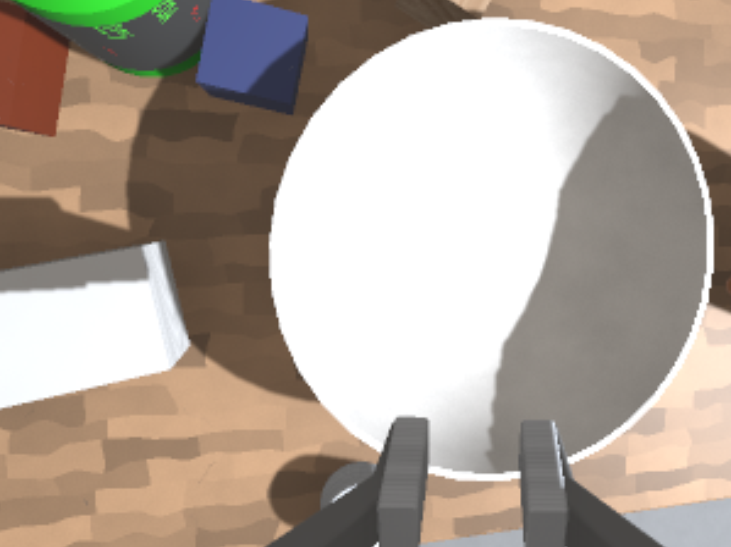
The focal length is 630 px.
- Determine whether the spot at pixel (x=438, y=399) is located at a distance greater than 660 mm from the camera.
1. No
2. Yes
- 1. No
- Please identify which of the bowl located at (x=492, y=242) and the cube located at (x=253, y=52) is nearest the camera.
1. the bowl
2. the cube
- 2. the cube
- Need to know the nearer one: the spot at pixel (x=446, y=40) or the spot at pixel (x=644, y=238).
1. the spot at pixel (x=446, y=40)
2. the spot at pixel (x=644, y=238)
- 1. the spot at pixel (x=446, y=40)
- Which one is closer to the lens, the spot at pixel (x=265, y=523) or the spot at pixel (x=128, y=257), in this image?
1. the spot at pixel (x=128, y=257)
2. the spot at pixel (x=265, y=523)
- 1. the spot at pixel (x=128, y=257)
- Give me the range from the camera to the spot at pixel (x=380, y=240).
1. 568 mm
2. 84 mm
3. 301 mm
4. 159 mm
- 3. 301 mm
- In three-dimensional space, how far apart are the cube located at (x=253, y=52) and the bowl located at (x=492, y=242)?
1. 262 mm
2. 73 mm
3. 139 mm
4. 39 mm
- 3. 139 mm
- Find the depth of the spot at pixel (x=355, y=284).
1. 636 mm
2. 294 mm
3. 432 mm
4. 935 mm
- 2. 294 mm
